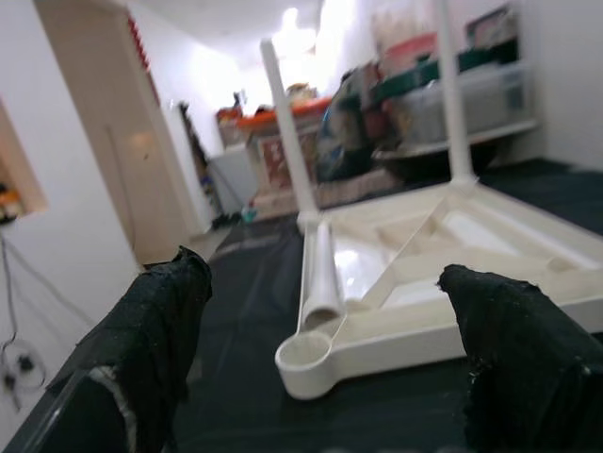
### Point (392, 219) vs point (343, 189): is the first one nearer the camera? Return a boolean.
true

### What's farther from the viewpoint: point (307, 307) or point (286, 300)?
point (286, 300)

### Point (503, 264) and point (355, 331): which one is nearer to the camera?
point (355, 331)

